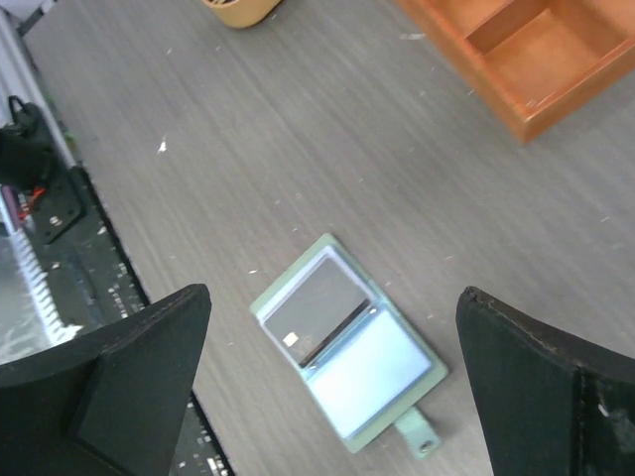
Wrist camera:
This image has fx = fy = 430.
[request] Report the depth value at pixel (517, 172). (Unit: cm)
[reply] 34.4 cm
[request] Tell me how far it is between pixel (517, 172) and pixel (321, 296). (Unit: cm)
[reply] 19.2 cm
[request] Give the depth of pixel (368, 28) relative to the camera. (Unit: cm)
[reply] 42.1 cm
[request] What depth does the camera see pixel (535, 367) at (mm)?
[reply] 88 mm
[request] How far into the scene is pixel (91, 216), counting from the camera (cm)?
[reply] 51.0 cm
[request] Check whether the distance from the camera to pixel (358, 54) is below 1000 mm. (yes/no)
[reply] yes
